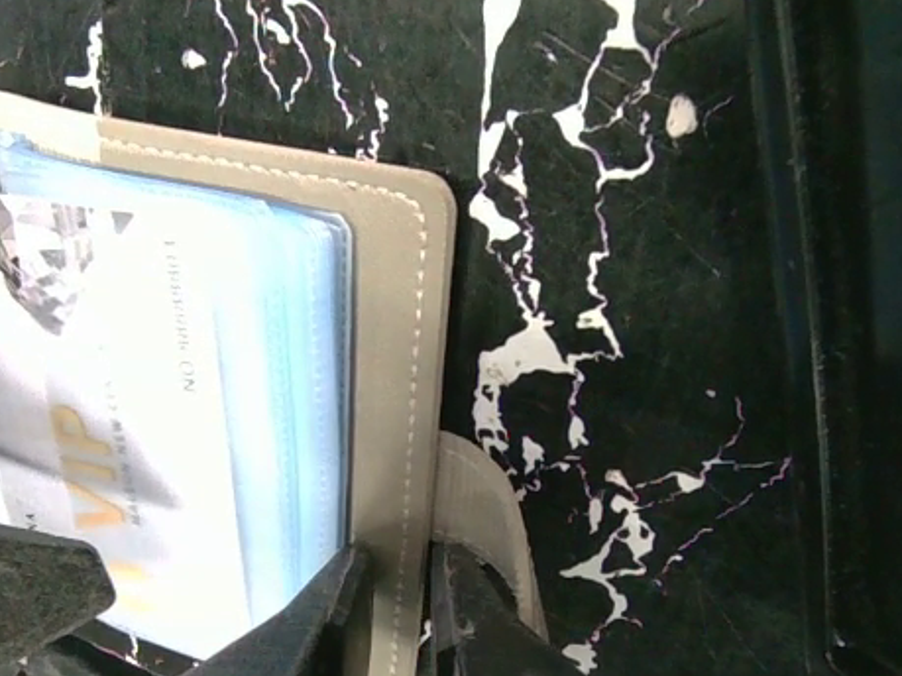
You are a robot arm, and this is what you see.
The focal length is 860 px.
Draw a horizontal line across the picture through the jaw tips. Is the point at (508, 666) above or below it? below
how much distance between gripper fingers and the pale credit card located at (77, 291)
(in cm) 7.0 cm
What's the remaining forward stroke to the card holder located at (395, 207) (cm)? 2.3 cm
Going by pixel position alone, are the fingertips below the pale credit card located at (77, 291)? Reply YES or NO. YES
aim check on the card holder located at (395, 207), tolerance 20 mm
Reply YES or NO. NO
